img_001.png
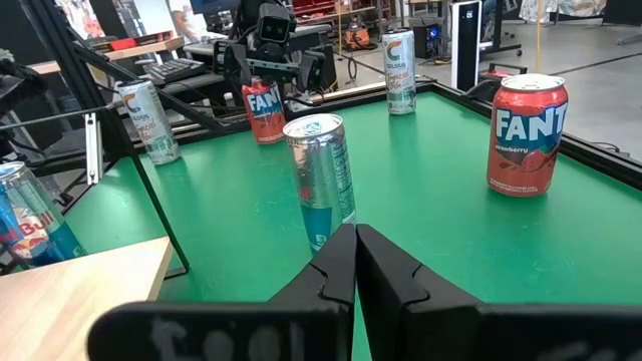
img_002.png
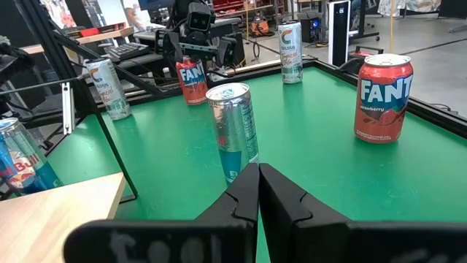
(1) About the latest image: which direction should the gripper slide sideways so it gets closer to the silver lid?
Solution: right
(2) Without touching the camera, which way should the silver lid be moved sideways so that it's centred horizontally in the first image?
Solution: left
